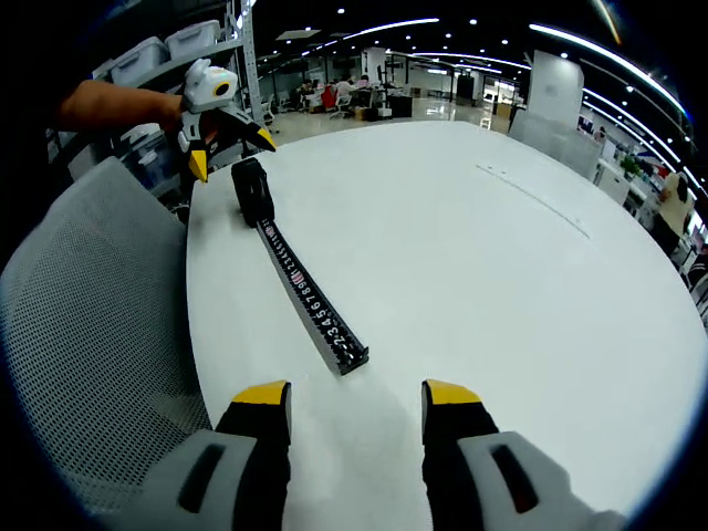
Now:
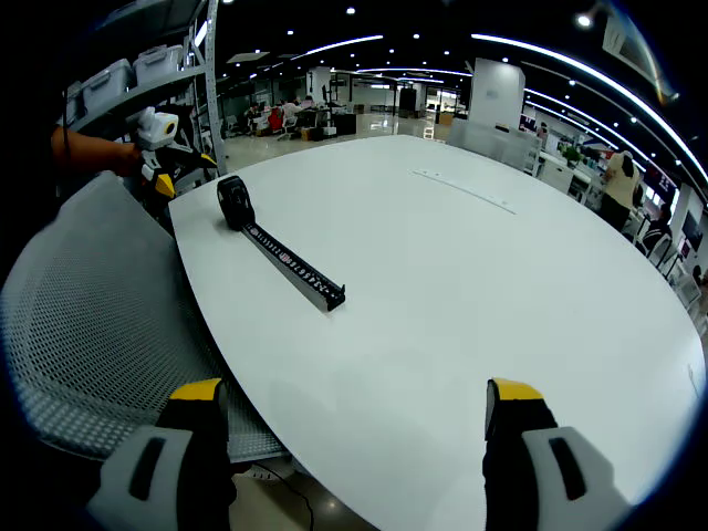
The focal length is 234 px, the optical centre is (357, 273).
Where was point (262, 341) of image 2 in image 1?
hidden
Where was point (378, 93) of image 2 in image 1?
[435, 78]
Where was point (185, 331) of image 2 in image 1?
[174, 355]
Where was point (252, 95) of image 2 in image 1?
[305, 72]
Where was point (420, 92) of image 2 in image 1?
[478, 81]
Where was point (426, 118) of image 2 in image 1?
[483, 108]
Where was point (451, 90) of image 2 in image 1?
[509, 81]
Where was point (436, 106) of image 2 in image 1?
[493, 97]
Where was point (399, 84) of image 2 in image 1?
[457, 71]
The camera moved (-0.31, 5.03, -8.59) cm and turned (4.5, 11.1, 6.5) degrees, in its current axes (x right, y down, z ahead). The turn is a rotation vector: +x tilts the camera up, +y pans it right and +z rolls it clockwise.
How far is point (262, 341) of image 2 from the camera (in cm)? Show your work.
Match in image 1: hidden, so can't triangulate
Depth by eye: about 20.9 cm
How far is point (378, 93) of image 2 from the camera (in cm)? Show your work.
Match in image 1: (435, 78)
Lens distortion: too large to triangulate
Depth by eye: about 487.9 cm
